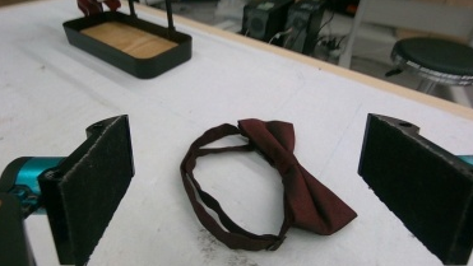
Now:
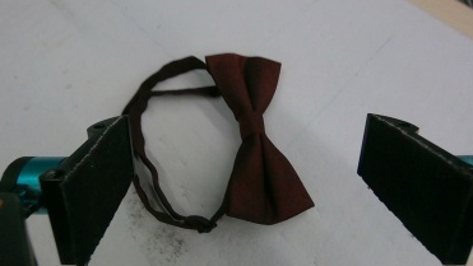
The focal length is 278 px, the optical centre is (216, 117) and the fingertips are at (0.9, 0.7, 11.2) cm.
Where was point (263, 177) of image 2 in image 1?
[310, 195]
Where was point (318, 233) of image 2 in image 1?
[368, 240]
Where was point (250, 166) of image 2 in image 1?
[298, 185]
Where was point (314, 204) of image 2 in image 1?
[357, 214]
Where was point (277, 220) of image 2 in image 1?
[332, 231]
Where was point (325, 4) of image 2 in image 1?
[308, 89]
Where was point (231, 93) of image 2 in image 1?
[264, 141]
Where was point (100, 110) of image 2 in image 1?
[155, 170]
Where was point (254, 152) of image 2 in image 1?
[297, 175]
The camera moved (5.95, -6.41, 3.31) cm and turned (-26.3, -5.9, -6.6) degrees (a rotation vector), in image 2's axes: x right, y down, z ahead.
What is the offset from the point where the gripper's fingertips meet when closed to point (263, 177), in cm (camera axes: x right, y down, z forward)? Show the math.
Same point in image 1: (310, 195)
Lens distortion: small
With the camera's turn undone = (310, 195) rotated by (26.3, 5.9, 6.6) degrees = (338, 78)
Disparity in y = 78 − 177 = -99 px
Pixels from centre = 78 − 117 = -39 px
Depth = (focal length × move down − pixels from centre × move ahead) / disparity = (278 × (-6.41) − (-39) × 3.31) / (-99) = (-1781.98 − (-129.09)) / (-99) = -1652.89 / (-99) = 16.7 cm
Right of the camera = (x − centre x) × depth / focal length = (263 − 216) × 16.7 / 278 = 2.8 cm
Down from the camera = (y − centre y) × depth / focal length = (177 − 117) × 16.7 / 278 = 3.6 cm
Offset = (right, down, depth) − fingertips = (2.8, 3.6, 16.7) − (0.9, 0.7, 11.2) = (1.9, 2.9, 5.5) cm
Would closing now pinch that exact spot? no
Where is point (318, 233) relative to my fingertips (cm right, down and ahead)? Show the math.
Same point in image 1: (368, 240)
Lens distortion: small
With the camera's turn undone = (368, 240) rotated by (26.3, 5.9, 6.6) degrees = (382, 125)
Disparity in y = 125 − 233 = -108 px
Pixels from centre = 125 − 117 = 8 px
Depth = (focal length × move down − pixels from centre × move ahead) / disparity = (278 × (-6.41) − 8 × 3.31) / (-108) = (-1781.98 − 26.48) / (-108) = -1808.46 / (-108) = 16.7 cm
Right of the camera = (x − centre x) × depth / focal length = (318 − 216) × 16.7 / 278 = 6.1 cm
Down from the camera = (y − centre y) × depth / focal length = (233 − 117) × 16.7 / 278 = 7.0 cm
Offset = (right, down, depth) − fingertips = (6.1, 7.0, 16.7) − (0.9, 0.7, 11.2) = (5.2, 6.3, 5.5) cm
Would closing now pinch that exact spot? no
